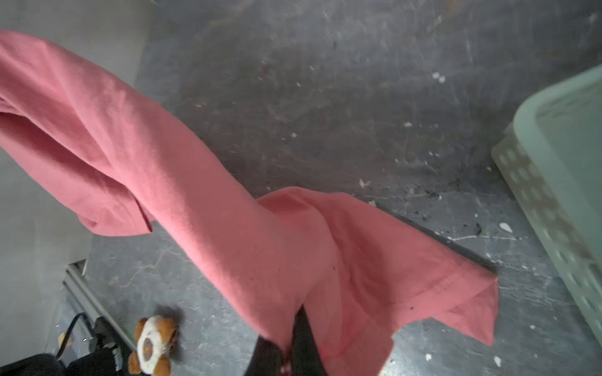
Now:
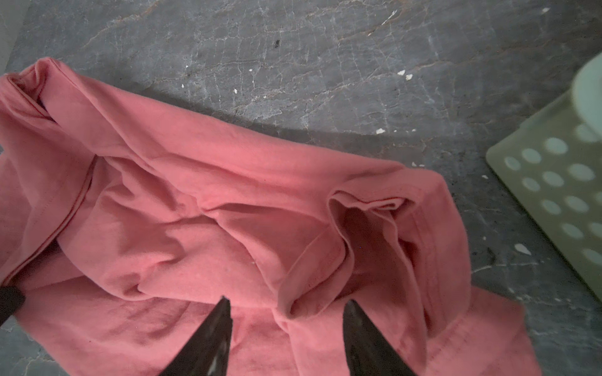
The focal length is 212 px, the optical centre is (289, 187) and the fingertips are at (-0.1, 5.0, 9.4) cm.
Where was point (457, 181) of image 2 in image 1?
[463, 170]
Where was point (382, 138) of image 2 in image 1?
[409, 131]
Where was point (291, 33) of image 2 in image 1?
[347, 37]
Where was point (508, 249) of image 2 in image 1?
[493, 226]
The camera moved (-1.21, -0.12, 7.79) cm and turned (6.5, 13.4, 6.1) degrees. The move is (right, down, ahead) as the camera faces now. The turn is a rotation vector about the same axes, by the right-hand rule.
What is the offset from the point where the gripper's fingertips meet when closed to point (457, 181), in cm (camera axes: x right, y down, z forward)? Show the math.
Match in image 1: (463, 170)
Lens distortion: small
Without the rotation = (463, 170) rotated by (-6.5, -13.4, -6.1) degrees = (390, 182)
Parallax in x = 390 - 457 = -67 px
Pixels from centre = 390 - 289 = 101 px
Depth = (focal length * move right - pixels from centre * move ahead) / parallax = (212 * (-1.21) - 101 * 7.79) / (-67) = (-256.52 - 786.79) / (-67) = -1043.31 / (-67) = 15.6 cm
Right of the camera = (x - centre x) * depth / focal length = (457 - 289) * 15.6 / 212 = 12.4 cm
Down from the camera = (y - centre y) * depth / focal length = (181 - 187) * 15.6 / 212 = -0.4 cm
Offset = (right, down, depth) - fingertips = (12.4, -0.4, 15.6) - (-0.1, 5.0, 9.4) = (12.5, -5.4, 6.2) cm
Between the fingers? no
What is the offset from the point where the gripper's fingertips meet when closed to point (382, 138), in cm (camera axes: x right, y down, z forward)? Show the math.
Match in image 1: (409, 131)
Lens distortion: small
Without the rotation = (409, 131) rotated by (-6.5, -13.4, -6.1) degrees = (344, 152)
Parallax in x = 344 - 382 = -38 px
Pixels from centre = 344 - 289 = 55 px
Depth = (focal length * move right - pixels from centre * move ahead) / parallax = (212 * (-1.21) - 55 * 7.79) / (-38) = (-256.52 - 428.45) / (-38) = -684.97 / (-38) = 18.0 cm
Right of the camera: about 8.0 cm
Down from the camera: about -3.9 cm
Offset = (right, down, depth) - fingertips = (8.0, -3.9, 18.0) - (-0.1, 5.0, 9.4) = (8.1, -8.9, 8.6) cm
Between the fingers? no
